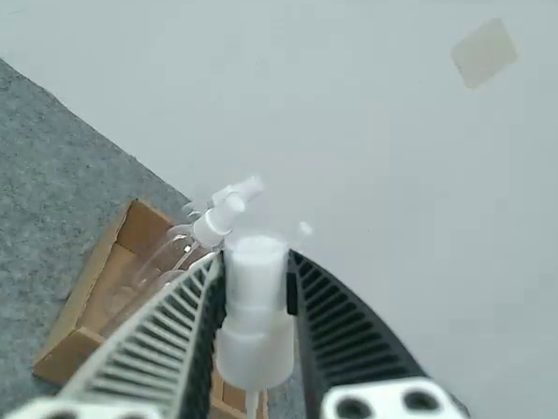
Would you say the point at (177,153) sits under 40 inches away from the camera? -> yes
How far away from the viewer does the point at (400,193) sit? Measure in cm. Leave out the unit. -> 52.1
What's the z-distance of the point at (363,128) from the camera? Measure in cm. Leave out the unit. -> 47.9
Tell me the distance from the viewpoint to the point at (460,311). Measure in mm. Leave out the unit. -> 613
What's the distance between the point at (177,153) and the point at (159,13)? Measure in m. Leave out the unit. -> 0.147
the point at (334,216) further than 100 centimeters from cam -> no
